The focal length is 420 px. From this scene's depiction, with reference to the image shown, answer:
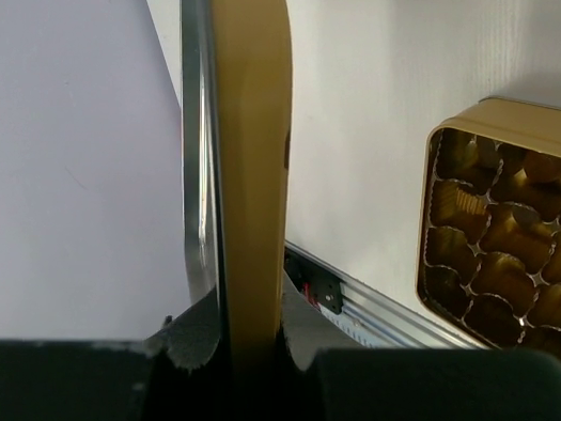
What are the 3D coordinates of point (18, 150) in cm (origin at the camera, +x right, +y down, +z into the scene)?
(-42.6, -9.8, 65.8)

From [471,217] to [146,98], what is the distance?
630 mm

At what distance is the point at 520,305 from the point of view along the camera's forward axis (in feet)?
0.991

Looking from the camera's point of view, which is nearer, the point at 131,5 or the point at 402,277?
the point at 402,277

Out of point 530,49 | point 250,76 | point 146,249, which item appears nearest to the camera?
point 250,76

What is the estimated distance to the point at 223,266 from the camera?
0.072m

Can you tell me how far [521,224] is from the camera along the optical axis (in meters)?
0.294

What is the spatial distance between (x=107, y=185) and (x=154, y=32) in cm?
29.0

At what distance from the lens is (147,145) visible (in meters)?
0.791

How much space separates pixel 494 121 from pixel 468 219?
8.3 centimetres

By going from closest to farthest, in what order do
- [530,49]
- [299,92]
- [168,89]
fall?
1. [530,49]
2. [299,92]
3. [168,89]

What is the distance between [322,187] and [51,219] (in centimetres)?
50.1

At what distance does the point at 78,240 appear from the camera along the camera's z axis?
0.766 metres

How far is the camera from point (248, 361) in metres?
0.079

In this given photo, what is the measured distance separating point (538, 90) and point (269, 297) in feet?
0.916

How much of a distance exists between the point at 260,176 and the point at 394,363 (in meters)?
0.038

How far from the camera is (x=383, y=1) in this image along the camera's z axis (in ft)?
1.099

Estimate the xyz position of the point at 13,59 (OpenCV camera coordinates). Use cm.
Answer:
(-40.9, -23.2, 61.7)

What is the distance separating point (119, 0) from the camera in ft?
2.237

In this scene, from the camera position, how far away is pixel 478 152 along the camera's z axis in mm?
305

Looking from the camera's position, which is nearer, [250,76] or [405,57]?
[250,76]

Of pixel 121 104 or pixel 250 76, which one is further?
pixel 121 104

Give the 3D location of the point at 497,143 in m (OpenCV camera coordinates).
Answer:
(0.138, -0.043, 0.270)
